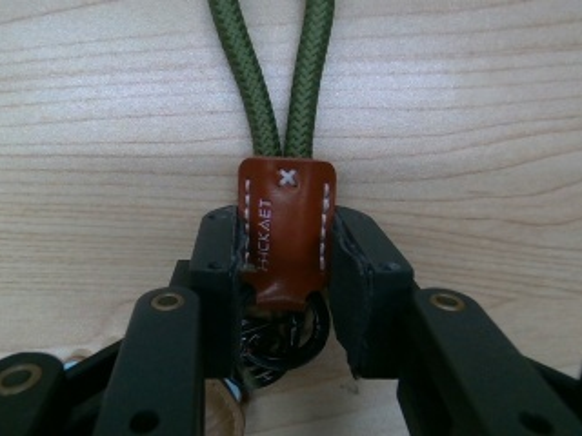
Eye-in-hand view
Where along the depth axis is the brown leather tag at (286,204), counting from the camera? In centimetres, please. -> approx. 8.2 cm
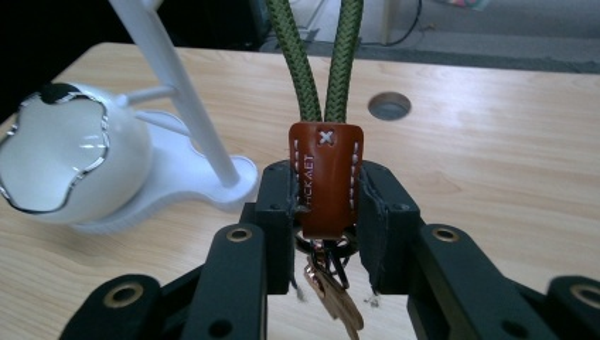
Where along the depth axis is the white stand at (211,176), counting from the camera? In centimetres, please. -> approx. 32.3 cm
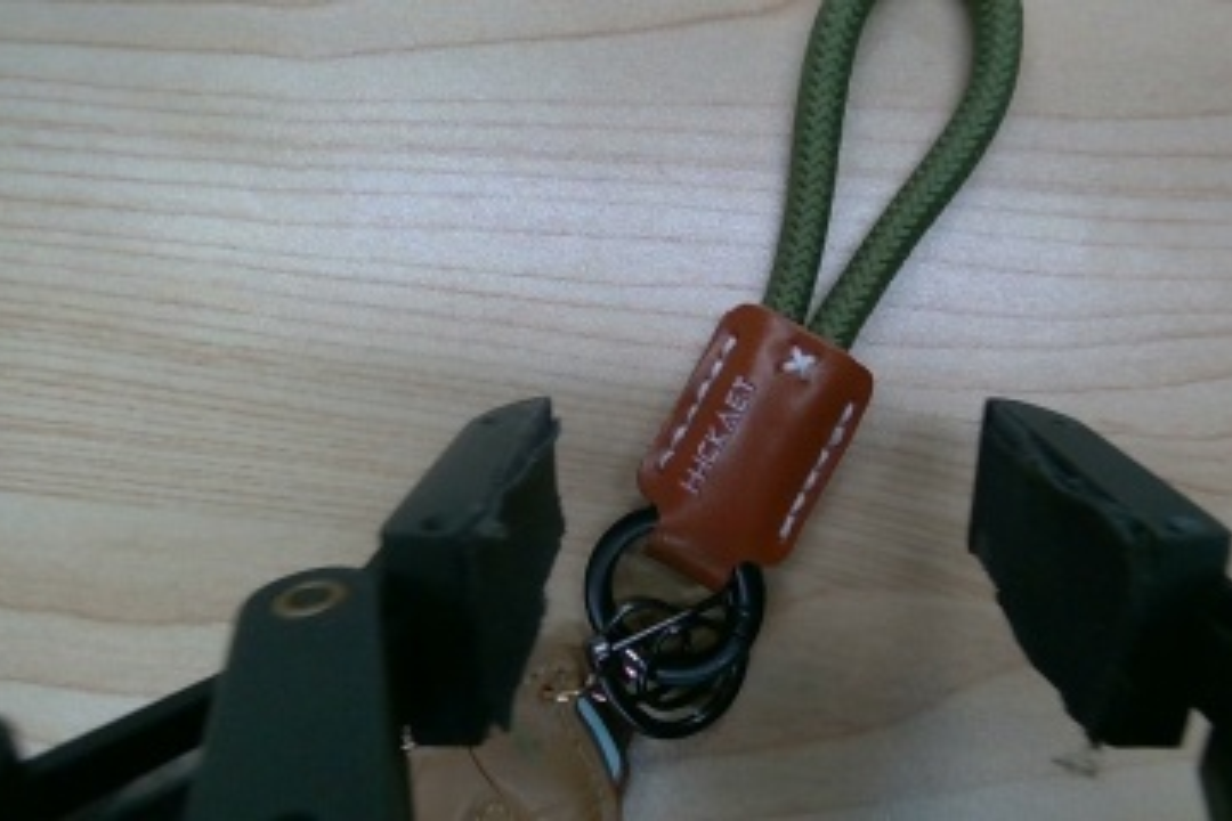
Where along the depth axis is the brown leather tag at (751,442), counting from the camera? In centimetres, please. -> approx. 10.5 cm
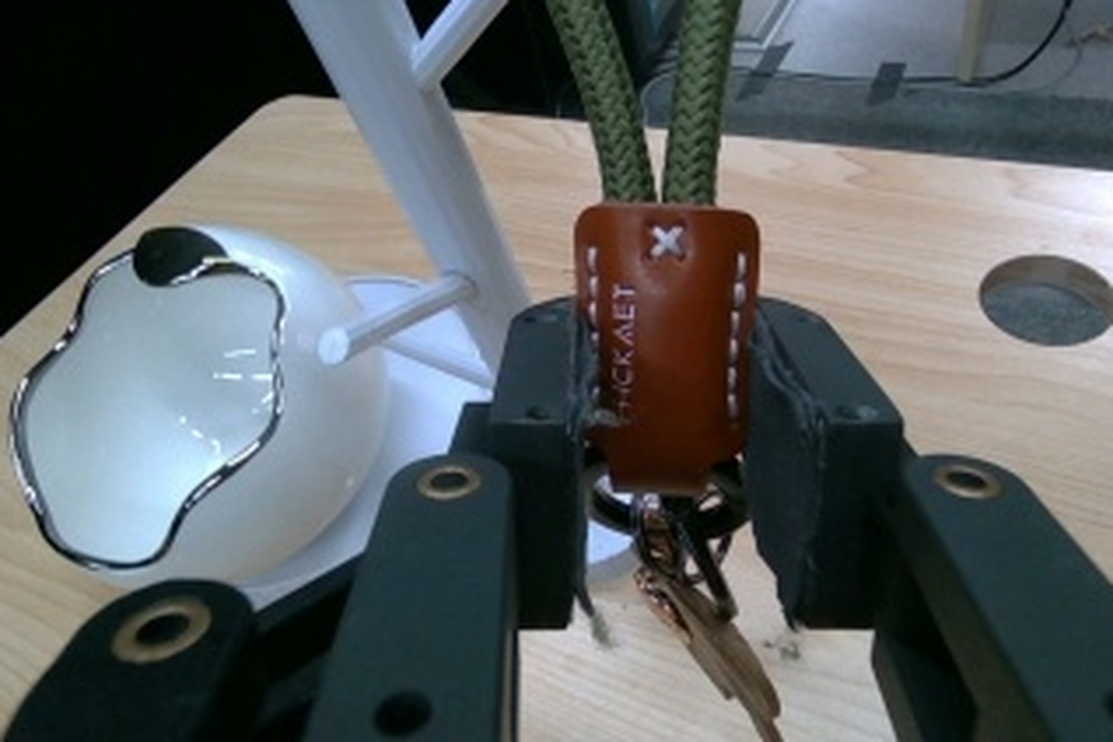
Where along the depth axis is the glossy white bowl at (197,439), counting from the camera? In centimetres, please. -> approx. 32.3 cm
